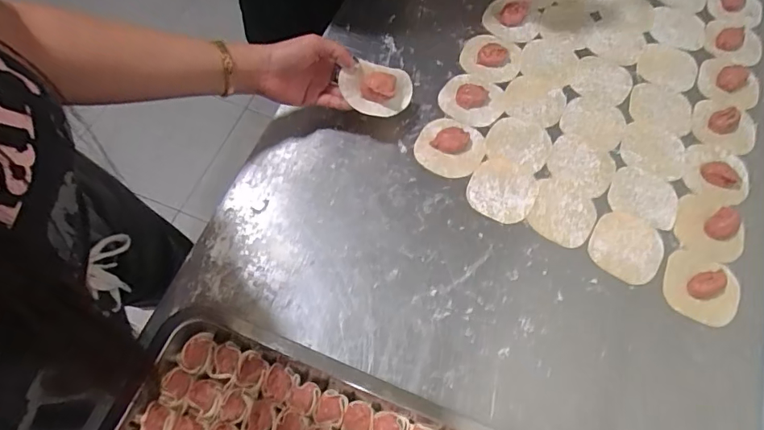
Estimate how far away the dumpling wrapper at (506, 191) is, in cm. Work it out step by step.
Edges: (471, 176), (532, 207)
True size ~ 8.2 cm
Size in pixels = sqrt((532 - 471)**2 + (207 - 176)**2) = 68 px
Focal length ~ 490 px
Distance from the camera = focal length * true size / size in pixels = 490 * 8.2 / 68 = 59.1 cm
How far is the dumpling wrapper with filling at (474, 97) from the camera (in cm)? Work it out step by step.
Edges: (437, 99), (502, 99)
True size ~ 8.5 cm
Size in pixels = 502 - 437 = 65 px
Distance from the camera = focal length * true size / size in pixels = 490 * 8.5 / 65 = 64.1 cm
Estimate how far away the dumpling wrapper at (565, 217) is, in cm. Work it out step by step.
Edges: (535, 199), (594, 224)
True size ~ 7.6 cm
Size in pixels = sqrt((594 - 535)**2 + (224 - 199)**2) = 64 px
Distance from the camera = focal length * true size / size in pixels = 490 * 7.6 / 64 = 58.2 cm
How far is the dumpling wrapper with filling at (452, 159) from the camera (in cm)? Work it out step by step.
Edges: (413, 148), (485, 148)
True size ~ 8.8 cm
Size in pixels = 485 - 413 = 72 px
Distance from the camera = focal length * true size / size in pixels = 490 * 8.8 / 72 = 59.9 cm
